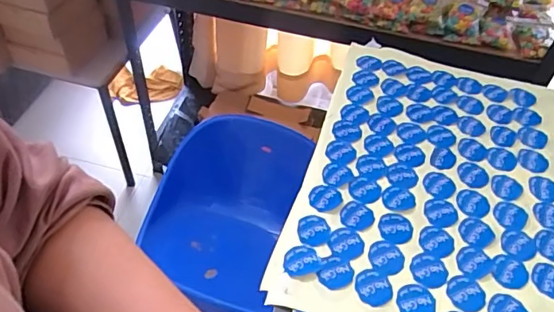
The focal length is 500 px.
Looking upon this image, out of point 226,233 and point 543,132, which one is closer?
point 543,132

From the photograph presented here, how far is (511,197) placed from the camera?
1.428 ft

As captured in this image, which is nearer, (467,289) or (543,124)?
(467,289)

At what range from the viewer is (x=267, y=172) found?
1126mm

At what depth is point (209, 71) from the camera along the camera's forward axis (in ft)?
5.273

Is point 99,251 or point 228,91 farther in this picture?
point 228,91

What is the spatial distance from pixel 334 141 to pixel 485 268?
6.64 inches

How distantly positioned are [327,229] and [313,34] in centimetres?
66.5

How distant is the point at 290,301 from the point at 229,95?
131.9cm

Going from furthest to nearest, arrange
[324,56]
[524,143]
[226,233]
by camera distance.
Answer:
[324,56], [226,233], [524,143]

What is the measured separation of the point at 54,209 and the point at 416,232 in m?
0.269

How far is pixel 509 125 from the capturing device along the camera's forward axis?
0.495 meters

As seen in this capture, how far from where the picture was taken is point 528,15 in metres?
0.974

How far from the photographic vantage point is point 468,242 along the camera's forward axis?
0.406 metres

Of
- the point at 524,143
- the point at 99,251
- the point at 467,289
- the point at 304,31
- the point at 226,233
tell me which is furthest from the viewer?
the point at 226,233

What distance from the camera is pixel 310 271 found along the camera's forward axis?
383mm

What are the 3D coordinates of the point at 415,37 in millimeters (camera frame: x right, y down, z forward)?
(276, -235, 956)

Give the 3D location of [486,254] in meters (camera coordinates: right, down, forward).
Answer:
(0.168, 0.078, 0.397)

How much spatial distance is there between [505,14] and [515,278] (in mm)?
750

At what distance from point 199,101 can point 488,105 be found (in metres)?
1.192

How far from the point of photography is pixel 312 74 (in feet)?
5.308

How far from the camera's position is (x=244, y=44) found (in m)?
1.528

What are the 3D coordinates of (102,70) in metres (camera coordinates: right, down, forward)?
(-0.467, -0.233, 1.342)
